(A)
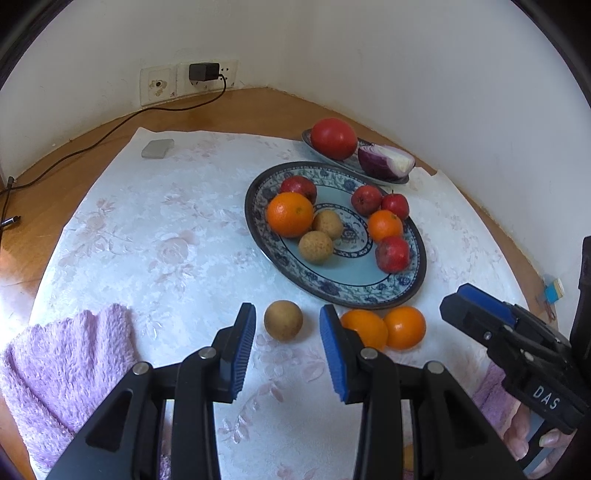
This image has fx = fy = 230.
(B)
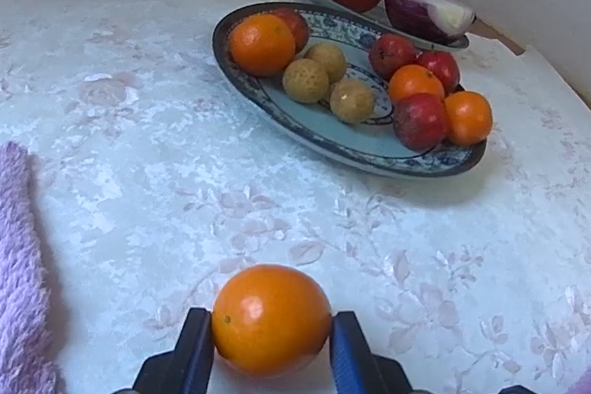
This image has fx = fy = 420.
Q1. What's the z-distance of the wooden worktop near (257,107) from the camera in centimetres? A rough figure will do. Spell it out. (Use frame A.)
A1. forty-one centimetres

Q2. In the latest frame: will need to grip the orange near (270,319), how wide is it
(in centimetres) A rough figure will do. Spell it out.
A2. three centimetres

